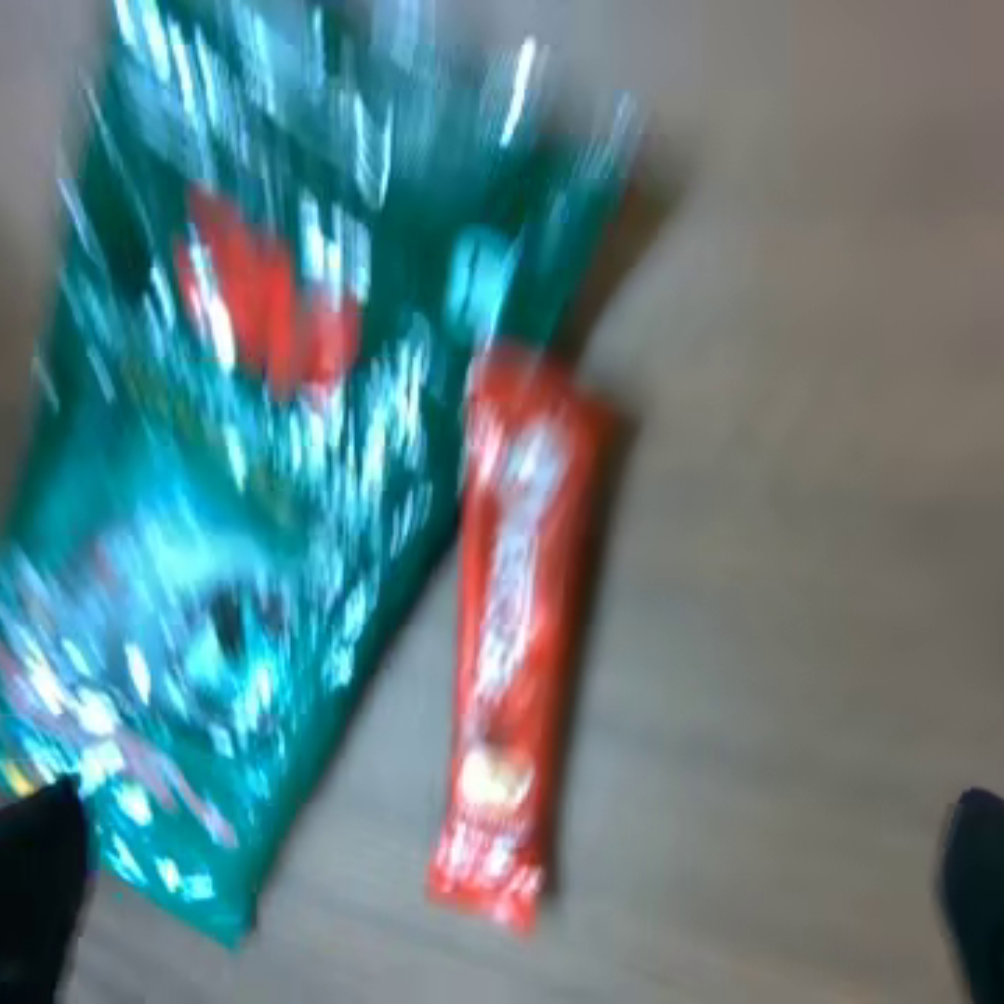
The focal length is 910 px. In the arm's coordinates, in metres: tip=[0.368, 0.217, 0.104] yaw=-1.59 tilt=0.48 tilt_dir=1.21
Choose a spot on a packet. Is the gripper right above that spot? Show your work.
Packet: pixel (216, 478)
Where the gripper would land: (753, 533)
Gap right in the image: about -0.142 m
Gap up in the image: about -0.003 m
Image right, in the arm's axes = (cos(yaw), sin(yaw)) = (cos(-1.59), sin(-1.59)) = (-0.019, -1.000)
Image up, in the arm's axes = (-sin(yaw), cos(yaw)) = (1.000, -0.019)
Move = gap right * image right + gap up * image up = -0.142 * (-0.019, -1.000) + (-0.003) * (1.000, -0.019) = (0.000, 0.142) m
New position = tip + move = (0.368, 0.217) + (0.000, 0.142) = (0.368, 0.359) m
Length of the move = sqrt(0.000^2 + 0.142^2) = 0.142 m
Lined up (within 0.02 m)? 0.142 >= 0.02, so no
